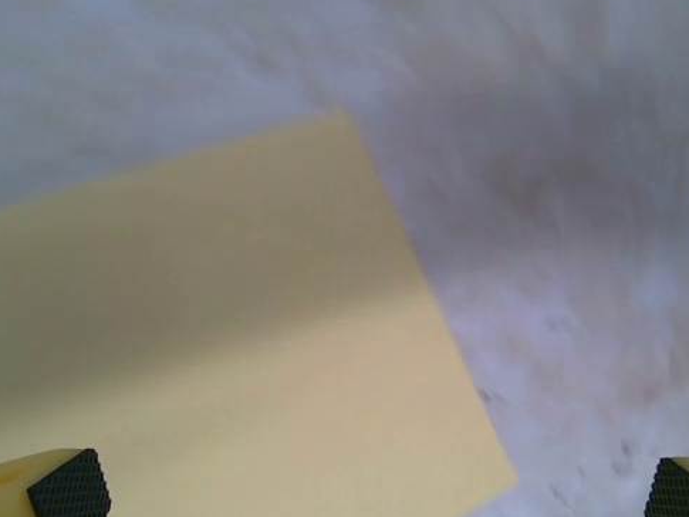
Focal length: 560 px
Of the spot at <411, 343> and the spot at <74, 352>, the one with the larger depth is the spot at <411, 343>.
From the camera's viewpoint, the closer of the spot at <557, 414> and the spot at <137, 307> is the spot at <137, 307>.
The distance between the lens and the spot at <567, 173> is 295 millimeters.
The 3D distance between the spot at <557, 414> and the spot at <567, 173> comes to 126 millimeters.
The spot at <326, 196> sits 253 millimeters from the camera.
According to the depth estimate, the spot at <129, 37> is 247 millimeters from the camera.
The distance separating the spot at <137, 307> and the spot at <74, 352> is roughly 27 millimeters.
